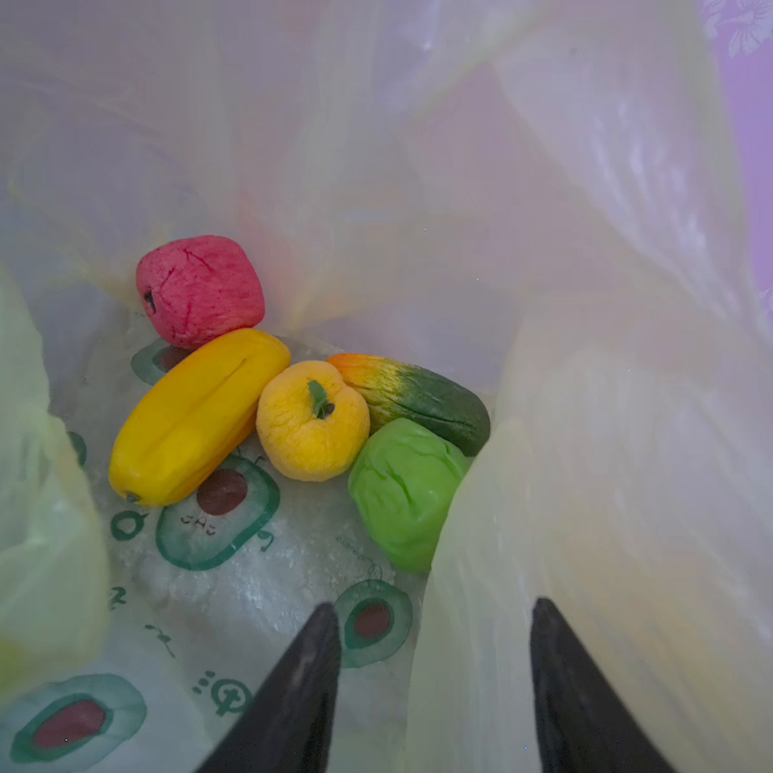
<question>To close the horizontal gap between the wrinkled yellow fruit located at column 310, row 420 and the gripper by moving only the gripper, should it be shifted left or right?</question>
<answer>Left</answer>
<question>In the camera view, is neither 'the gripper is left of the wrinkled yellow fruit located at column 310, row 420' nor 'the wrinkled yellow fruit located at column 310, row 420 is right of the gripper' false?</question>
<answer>No</answer>
